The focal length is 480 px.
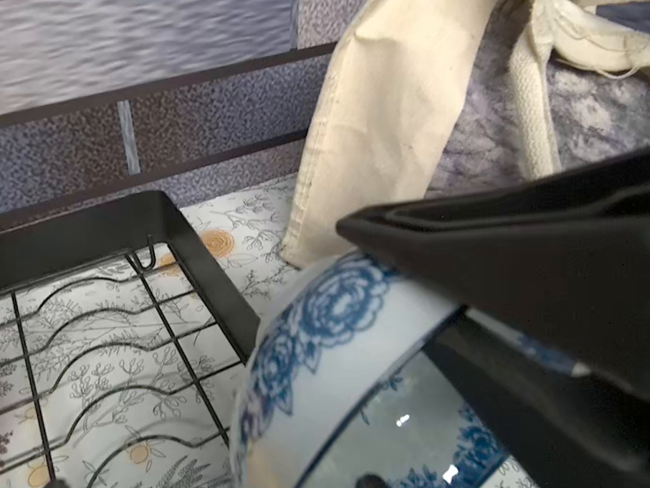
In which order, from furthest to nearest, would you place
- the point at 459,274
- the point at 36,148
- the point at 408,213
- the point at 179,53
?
the point at 179,53 > the point at 36,148 > the point at 408,213 > the point at 459,274

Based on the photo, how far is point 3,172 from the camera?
14.19 inches

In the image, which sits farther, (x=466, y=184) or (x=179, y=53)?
(x=179, y=53)

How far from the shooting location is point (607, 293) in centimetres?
7.5

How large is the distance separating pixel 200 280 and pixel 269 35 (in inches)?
9.81

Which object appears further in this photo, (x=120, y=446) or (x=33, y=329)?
(x=33, y=329)

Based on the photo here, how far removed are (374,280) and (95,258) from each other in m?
0.29

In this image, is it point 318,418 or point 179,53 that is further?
point 179,53

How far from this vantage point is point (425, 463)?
0.19 m

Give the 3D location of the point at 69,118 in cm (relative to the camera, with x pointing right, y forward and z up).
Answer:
(-22.0, 37.7, 10.2)

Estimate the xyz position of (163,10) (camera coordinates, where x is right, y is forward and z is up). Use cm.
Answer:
(-13.8, 38.7, 18.8)

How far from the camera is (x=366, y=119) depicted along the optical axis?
13.07 inches

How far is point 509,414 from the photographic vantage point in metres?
0.10

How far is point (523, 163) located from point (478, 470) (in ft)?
0.57

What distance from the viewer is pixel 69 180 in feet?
1.32

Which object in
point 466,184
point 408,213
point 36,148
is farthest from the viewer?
point 36,148

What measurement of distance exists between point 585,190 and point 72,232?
0.31 metres

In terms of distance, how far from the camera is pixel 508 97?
1.030ft

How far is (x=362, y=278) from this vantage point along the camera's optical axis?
0.12 meters

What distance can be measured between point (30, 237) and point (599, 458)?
331mm

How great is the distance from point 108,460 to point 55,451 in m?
0.05

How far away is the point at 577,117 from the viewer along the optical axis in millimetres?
332

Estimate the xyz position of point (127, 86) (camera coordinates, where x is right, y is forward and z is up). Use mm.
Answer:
(-175, 398, 132)
